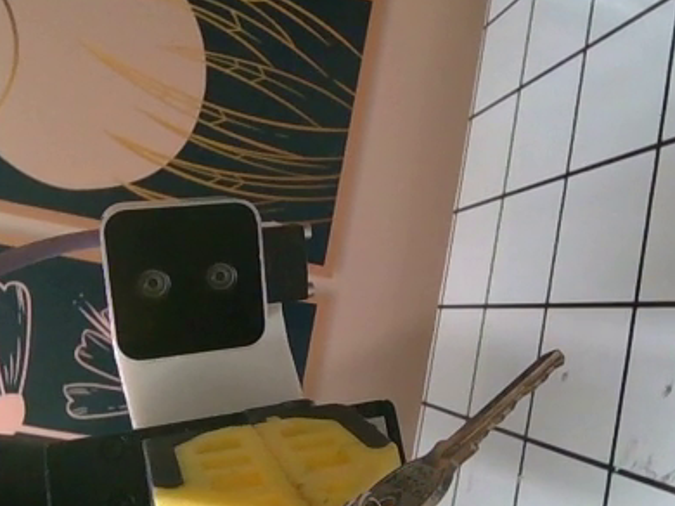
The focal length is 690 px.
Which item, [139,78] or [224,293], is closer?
[224,293]

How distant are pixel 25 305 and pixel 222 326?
1.849 feet

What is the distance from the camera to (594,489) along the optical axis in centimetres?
40.8

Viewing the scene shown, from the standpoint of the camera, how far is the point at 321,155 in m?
0.77

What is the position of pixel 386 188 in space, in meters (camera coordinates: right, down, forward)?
(0.056, -0.072, 0.776)

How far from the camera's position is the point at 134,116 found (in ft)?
2.37

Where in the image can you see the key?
[482,416]

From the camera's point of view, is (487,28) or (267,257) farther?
(487,28)

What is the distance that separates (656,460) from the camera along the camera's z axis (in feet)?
1.20

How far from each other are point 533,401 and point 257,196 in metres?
0.38

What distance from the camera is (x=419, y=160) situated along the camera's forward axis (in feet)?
2.58

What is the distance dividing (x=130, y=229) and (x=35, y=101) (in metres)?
0.59

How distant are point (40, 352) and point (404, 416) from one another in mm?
382

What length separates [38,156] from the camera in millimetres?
695

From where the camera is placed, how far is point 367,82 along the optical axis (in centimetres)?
78.0

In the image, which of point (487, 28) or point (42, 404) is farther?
point (487, 28)

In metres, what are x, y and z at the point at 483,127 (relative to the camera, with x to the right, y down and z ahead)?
(0.146, -0.124, 0.692)

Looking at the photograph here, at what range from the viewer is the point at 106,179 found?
70.9 centimetres
